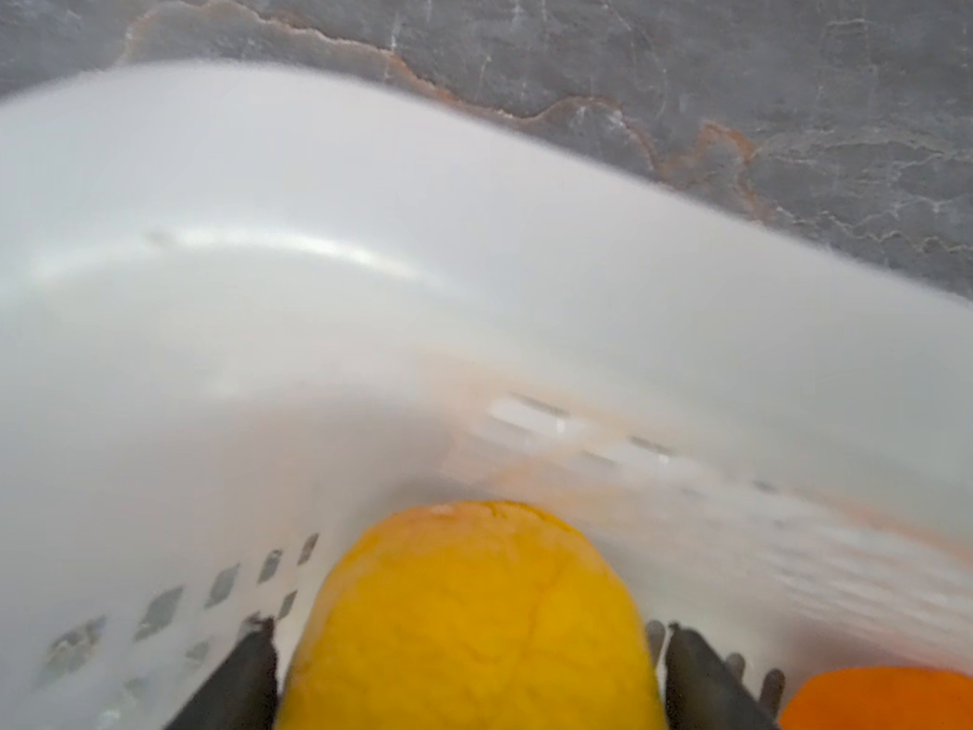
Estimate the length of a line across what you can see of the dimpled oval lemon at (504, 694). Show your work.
Actual size ≈ 4.9 cm
Opposite edges: (284, 694), (658, 694)
Size in the image = 658 - 284 = 374 px
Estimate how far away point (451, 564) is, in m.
0.084
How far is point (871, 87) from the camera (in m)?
0.155
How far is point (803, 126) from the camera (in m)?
0.153
